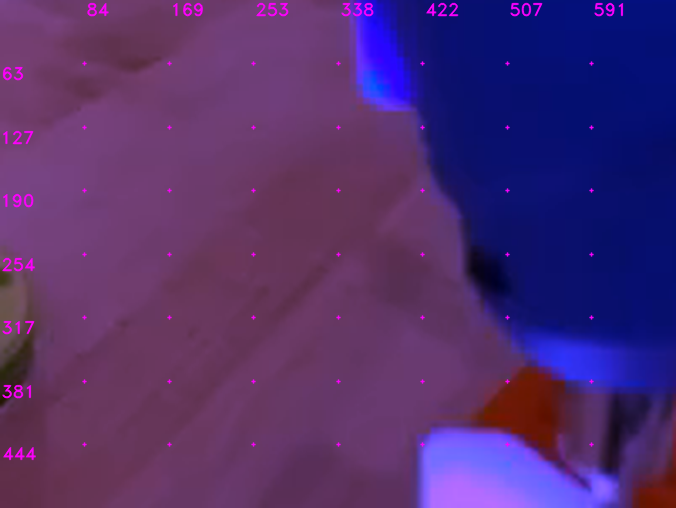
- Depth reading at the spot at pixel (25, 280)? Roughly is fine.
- 40 cm.
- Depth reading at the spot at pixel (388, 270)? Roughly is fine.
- 48 cm.
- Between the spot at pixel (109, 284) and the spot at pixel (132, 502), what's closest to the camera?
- The spot at pixel (132, 502).
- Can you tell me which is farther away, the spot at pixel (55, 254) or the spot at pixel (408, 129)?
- The spot at pixel (408, 129).
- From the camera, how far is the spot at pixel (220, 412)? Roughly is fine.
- 40 cm.
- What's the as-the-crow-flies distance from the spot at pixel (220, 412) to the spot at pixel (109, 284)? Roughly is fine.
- 7 cm.
